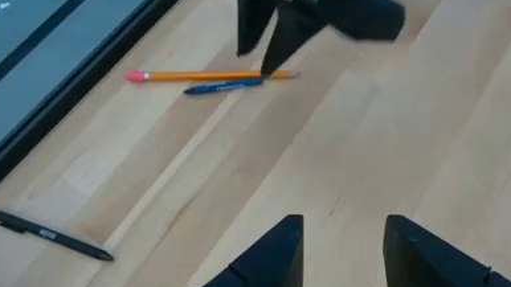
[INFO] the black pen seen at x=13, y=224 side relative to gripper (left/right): left
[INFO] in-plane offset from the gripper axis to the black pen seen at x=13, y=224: 30 cm left / 15 cm down
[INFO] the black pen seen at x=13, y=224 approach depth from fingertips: 28 cm
